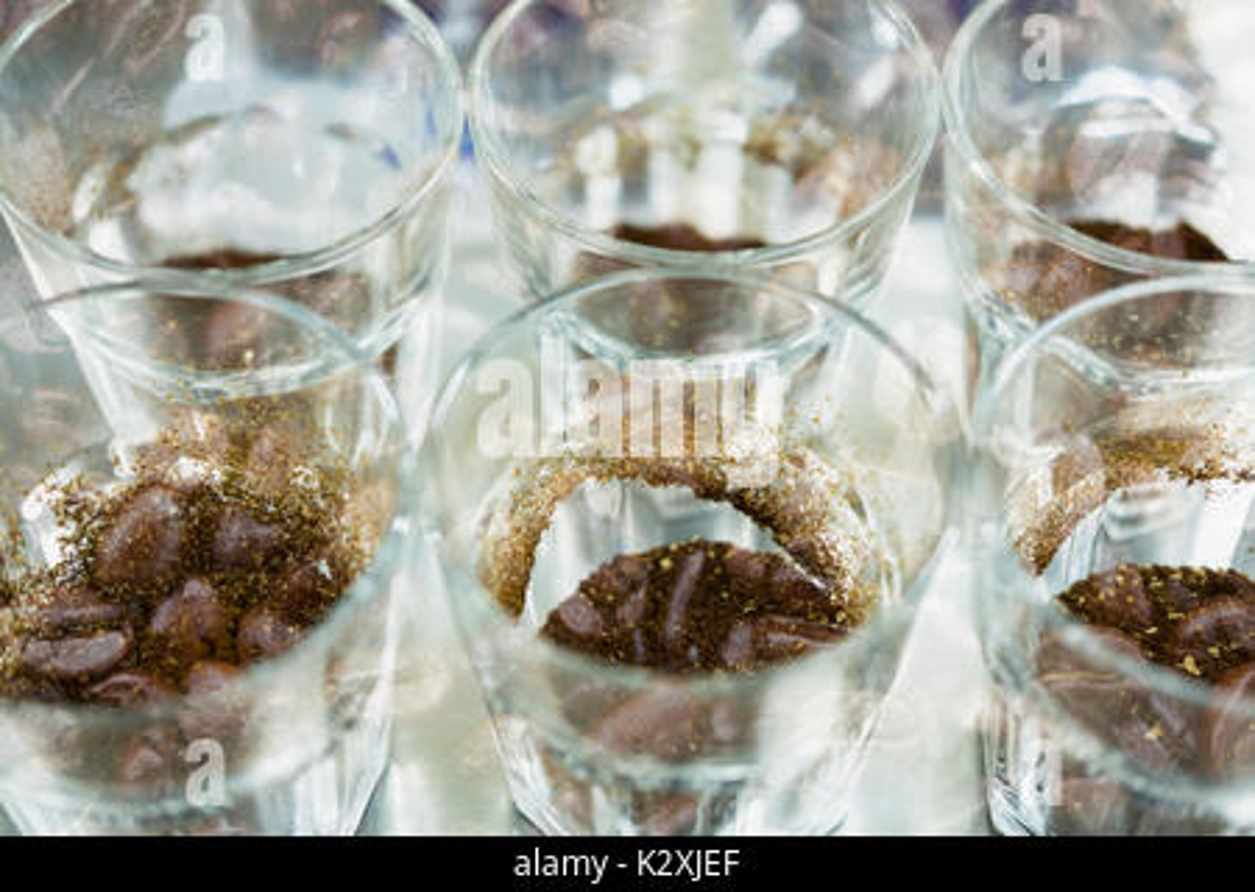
**Would a 11cm slot accommodate the out-of-focus glass rim located at 662,675 widthwise? True or false?**
true

**Would a 10cm slot accommodate the transparent glassware located at 676,478 widthwise? True or false?**
true

**Would a 2cm slot accommodate the dark brown bean located at 143,542 widthwise? True or false?**
true

**depth of the transparent glassware located at 676,478
Report lengths in centimetres. Number only.**
35

**The out-of-focus glass rim located at 662,675 vs the dark brown bean located at 143,542, which is nearer the lens?**
out-of-focus glass rim

**Distance of the transparent glassware located at 676,478 relative to the out-of-focus glass rim located at 662,675? Report lengths in centimetres. Number only.**
6

